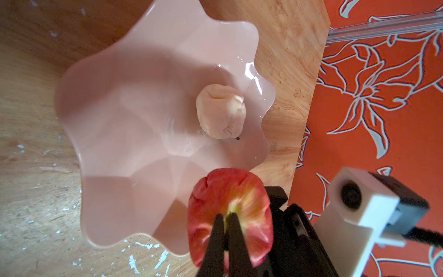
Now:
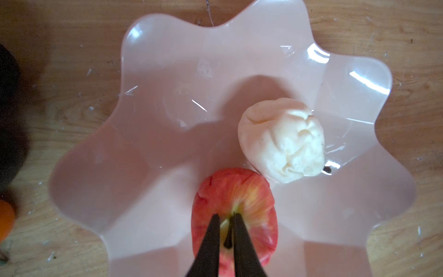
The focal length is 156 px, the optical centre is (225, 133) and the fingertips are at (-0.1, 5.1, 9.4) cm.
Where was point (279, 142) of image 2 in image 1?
[228, 113]
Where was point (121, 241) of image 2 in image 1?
[93, 158]
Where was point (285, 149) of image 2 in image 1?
[230, 117]
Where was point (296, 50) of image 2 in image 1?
[243, 62]
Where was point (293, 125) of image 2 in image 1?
[237, 105]
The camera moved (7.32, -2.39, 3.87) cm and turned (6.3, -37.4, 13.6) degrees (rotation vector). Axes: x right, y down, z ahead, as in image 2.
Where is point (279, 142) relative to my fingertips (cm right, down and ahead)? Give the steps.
Same point in image 1: (228, 113)
Lens distortion: small
With the camera's turn undone = (228, 113) rotated by (-6.3, 37.4, -13.6) degrees = (343, 113)
Shift in x = 343 - 279 = 64 px
Pixels from centre = 343 - 225 = 118 px
Depth = (focal length · move right - pixels from centre · move ahead) / shift = (156 · 7.32 - 118 · 3.87) / 64 = (1141.92 - 456.66) / 64 = 685.26 / 64 = 10.7 cm
Right of the camera = (x - centre x) · depth / focal length = (279 - 225) · 10.7 / 156 = 3.7 cm
Down from the camera = (y - centre y) · depth / focal length = (142 - 133) · 10.7 / 156 = 0.6 cm
Offset = (right, down, depth) - fingertips = (3.7, 0.6, 10.7) - (-0.1, 5.1, 9.4) = (3.8, -4.5, 1.3) cm
Between the fingers? no
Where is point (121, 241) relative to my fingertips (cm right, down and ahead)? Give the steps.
Same point in image 1: (93, 158)
Lens distortion: small
With the camera's turn undone = (93, 158) rotated by (-6.3, 37.4, -13.6) degrees = (224, 182)
Shift in x = 224 - 121 = 103 px
Pixels from centre = 224 - 225 = -1 px
Depth = (focal length · move right - pixels from centre · move ahead) / shift = (156 · 7.32 - (-1) · 3.87) / 103 = (1141.92 - (-3.87)) / 103 = 1145.79 / 103 = 11.1 cm
Right of the camera ≈ -7.4 cm
Down from the camera ≈ 7.2 cm
Offset = (right, down, depth) - fingertips = (-7.4, 7.2, 11.1) - (-0.1, 5.1, 9.4) = (-7.3, 2.1, 1.7) cm
Between the fingers? no
